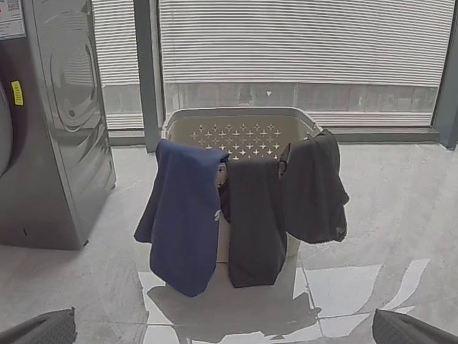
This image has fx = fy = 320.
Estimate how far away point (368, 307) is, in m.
0.69
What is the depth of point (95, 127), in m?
0.97
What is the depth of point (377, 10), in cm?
129.8
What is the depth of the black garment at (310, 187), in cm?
71.3
